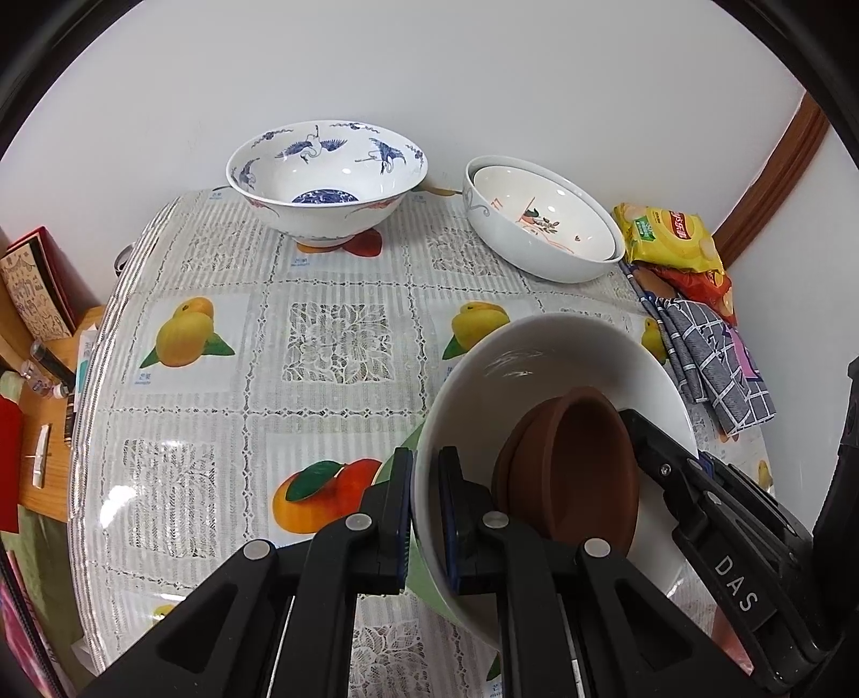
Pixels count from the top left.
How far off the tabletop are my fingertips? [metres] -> 0.08 meters
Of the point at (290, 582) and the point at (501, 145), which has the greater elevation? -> the point at (290, 582)
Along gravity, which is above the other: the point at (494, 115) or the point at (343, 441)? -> the point at (494, 115)
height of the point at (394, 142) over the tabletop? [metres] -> 0.07 meters
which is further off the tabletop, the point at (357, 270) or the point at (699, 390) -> the point at (699, 390)
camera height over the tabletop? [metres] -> 0.21 meters
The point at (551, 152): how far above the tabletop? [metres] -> 0.09 meters
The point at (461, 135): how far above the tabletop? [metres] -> 0.08 meters
